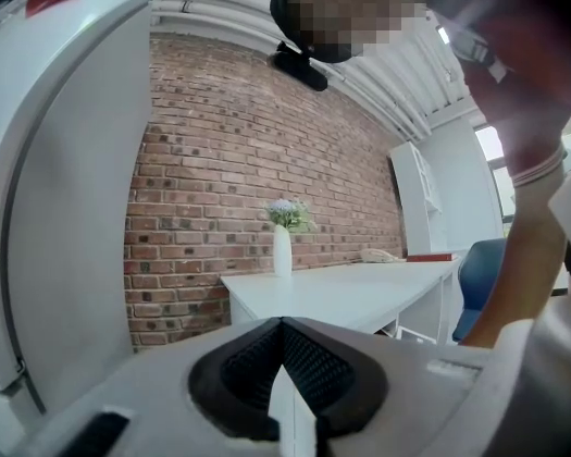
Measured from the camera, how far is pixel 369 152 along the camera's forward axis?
5.033 feet

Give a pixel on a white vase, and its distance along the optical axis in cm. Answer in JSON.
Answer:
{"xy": [283, 249], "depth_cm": 63.2}

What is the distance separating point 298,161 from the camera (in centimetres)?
100.7

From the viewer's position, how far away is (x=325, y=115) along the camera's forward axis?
1.276 m

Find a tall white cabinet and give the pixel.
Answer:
(21, 214)

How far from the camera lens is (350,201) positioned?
120.8 centimetres

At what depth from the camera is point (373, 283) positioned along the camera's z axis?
0.463m

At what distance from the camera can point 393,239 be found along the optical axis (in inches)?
58.79

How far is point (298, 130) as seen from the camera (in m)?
1.065

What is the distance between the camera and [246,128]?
0.857 metres

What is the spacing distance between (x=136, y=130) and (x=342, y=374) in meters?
0.817

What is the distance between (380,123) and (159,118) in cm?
253.1

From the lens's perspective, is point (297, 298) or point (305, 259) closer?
point (297, 298)

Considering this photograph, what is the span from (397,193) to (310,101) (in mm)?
1379

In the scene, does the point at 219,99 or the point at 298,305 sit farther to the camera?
the point at 219,99

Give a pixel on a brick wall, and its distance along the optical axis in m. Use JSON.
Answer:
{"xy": [215, 180], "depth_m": 0.725}

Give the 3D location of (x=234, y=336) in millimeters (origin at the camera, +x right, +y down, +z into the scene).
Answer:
(-27, 57, 73)

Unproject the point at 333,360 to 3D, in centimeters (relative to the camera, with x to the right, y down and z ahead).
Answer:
(2.2, 5.8, 5.8)

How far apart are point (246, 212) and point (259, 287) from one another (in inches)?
16.74

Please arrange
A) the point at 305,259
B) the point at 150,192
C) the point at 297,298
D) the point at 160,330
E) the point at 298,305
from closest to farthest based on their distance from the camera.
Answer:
the point at 298,305
the point at 297,298
the point at 160,330
the point at 150,192
the point at 305,259
